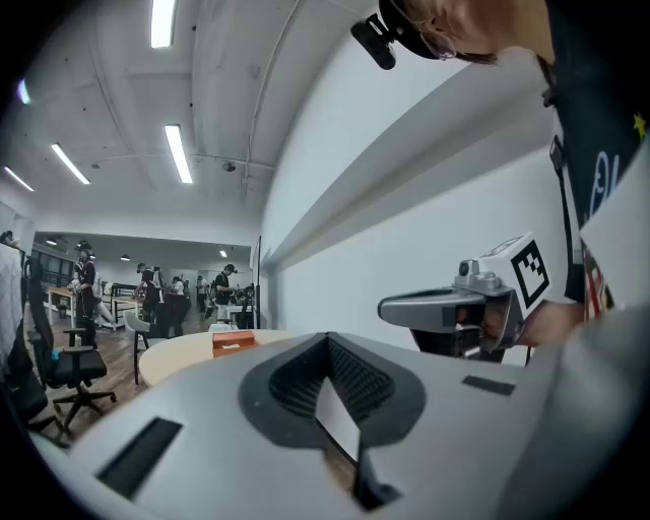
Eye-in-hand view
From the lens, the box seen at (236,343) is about 78 centimetres away.
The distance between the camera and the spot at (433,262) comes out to 39 centimetres.
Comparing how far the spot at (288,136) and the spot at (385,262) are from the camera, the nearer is the spot at (385,262).
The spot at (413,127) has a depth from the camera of 31 centimetres.
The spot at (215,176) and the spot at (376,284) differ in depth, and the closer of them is the spot at (376,284).
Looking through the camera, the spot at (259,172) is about 243 centimetres away.
